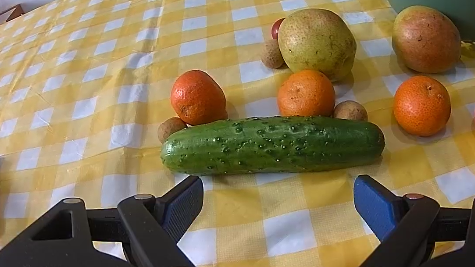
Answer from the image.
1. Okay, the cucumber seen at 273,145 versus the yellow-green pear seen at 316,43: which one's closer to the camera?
It looks like the cucumber is nearer.
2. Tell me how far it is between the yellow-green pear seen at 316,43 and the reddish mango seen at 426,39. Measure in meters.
The distance is about 0.096 m.
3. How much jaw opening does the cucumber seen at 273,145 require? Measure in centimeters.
Somewhere near 3.8 cm.
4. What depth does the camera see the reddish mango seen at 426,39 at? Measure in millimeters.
The camera is 253 mm from the reddish mango seen at 426,39.
